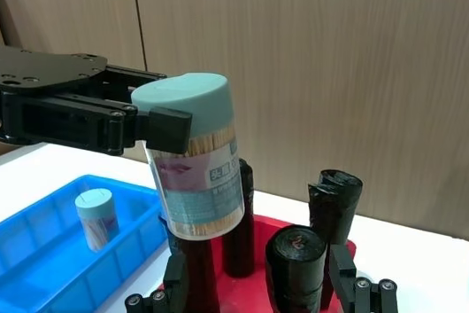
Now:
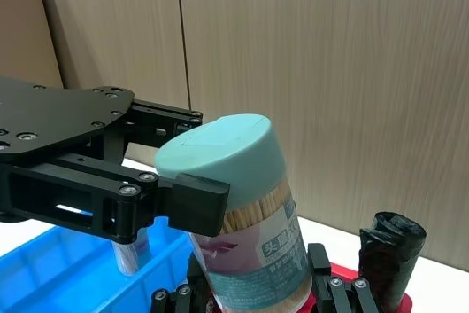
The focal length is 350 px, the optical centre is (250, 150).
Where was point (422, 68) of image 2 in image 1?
[358, 47]
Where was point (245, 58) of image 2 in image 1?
[201, 44]
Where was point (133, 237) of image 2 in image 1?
[122, 152]
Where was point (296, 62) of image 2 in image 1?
[249, 45]
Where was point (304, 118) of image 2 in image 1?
[259, 97]
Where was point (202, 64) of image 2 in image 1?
[160, 50]
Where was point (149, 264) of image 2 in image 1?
[120, 235]
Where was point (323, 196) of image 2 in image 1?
[279, 169]
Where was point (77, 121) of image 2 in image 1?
[67, 74]
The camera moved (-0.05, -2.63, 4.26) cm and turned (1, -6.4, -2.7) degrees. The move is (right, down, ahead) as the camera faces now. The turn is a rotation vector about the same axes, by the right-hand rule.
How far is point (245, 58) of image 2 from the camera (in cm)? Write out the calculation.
In image 1: (201, 44)
Lens distortion: small
With the camera's turn undone = (201, 44) rotated by (-1, 6.4, 2.7) degrees = (245, 50)
Disparity in y = 50 - 58 = -8 px, too small to triangulate
Depth by eye ≈ 56.7 cm
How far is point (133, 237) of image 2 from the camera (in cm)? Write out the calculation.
In image 1: (122, 152)
Lens distortion: small
With the camera's turn undone = (122, 152) rotated by (-1, 6.4, 2.7) degrees = (165, 153)
Disparity in y = 153 - 237 = -84 px
Pixels from centre = 153 - 150 = 3 px
Depth = (focal length × move down - pixels from centre × move ahead) / disparity = (350 × (-2.63) - 3 × 4.26) / (-84) = (-920.5 - 12.78) / (-84) = -933.28 / (-84) = 11.1 cm
